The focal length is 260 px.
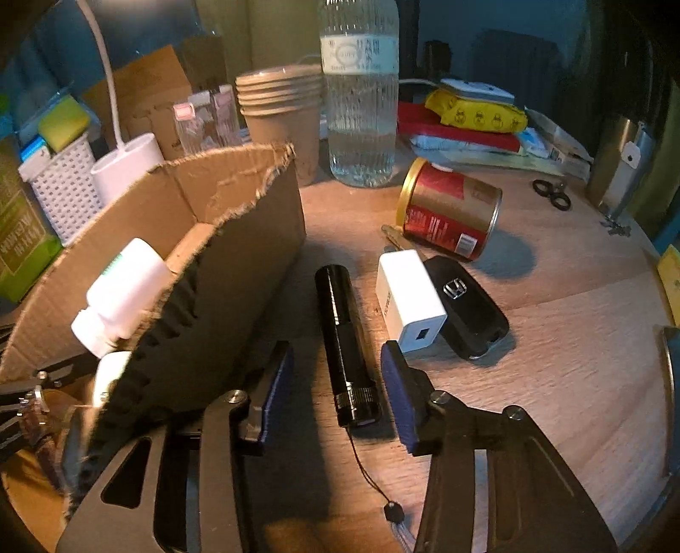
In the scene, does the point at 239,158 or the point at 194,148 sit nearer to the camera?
the point at 239,158

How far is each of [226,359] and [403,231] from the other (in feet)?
0.435

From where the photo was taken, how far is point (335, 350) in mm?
119

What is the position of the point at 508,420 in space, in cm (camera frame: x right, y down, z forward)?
(5.5, 4.5, 6.1)

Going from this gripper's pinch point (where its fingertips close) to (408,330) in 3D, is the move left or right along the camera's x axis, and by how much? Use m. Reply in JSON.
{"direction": "right", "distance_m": 0.031}

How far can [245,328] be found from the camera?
0.405 ft

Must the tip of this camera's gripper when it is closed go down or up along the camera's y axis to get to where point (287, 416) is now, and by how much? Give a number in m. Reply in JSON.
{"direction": "down", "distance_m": 0.030}

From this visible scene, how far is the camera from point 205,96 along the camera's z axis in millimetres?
196

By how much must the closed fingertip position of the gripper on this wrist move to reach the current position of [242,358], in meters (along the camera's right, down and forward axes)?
(-0.052, 0.007, 0.003)

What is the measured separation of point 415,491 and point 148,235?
23.6 cm

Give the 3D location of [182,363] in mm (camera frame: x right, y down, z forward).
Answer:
(-55, 30, 79)

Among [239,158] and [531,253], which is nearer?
[239,158]

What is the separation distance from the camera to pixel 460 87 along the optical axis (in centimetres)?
22.7

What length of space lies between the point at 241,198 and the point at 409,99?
13.89 inches

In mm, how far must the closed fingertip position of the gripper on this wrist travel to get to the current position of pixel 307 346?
18

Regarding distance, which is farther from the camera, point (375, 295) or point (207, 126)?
point (207, 126)

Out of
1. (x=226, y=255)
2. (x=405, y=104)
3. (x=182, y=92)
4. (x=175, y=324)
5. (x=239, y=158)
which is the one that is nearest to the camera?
(x=175, y=324)

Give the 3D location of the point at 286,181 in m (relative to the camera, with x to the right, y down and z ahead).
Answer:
(-0.025, -0.049, 0.125)

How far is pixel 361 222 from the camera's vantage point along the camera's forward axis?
0.656 ft

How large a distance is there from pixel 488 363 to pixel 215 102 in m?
0.276

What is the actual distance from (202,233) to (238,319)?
11.6 cm

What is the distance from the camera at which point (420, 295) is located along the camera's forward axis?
11.4cm

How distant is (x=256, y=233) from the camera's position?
0.110 m

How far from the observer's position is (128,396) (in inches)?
2.07

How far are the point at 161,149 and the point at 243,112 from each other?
157 millimetres

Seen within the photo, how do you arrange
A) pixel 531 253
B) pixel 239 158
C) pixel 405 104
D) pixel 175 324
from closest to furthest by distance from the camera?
pixel 175 324, pixel 239 158, pixel 531 253, pixel 405 104

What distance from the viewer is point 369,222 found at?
0.199 meters
